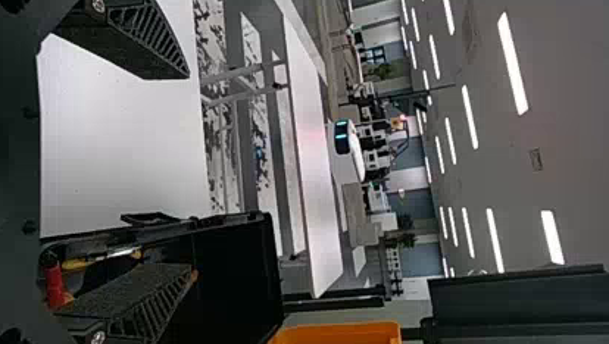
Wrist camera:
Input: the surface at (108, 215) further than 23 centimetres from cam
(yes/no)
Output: Yes.
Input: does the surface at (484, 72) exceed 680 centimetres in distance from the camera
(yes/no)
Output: No.
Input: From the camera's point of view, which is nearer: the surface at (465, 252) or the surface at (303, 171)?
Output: The surface at (303, 171).
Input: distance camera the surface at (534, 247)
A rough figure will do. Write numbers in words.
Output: Four hundred three centimetres.
